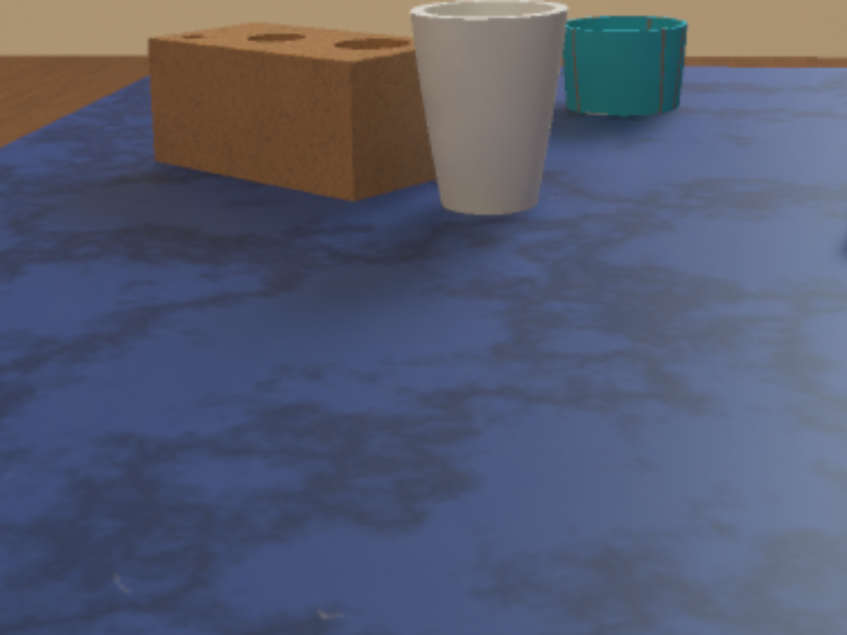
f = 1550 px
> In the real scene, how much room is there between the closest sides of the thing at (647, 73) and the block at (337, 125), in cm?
13.6
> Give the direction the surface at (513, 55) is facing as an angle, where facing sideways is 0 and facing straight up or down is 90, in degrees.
7
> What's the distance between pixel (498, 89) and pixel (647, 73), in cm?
21.5
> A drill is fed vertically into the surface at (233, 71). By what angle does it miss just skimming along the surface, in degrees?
0
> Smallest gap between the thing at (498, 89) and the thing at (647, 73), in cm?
15.7
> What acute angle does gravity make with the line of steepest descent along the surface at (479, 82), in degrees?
8
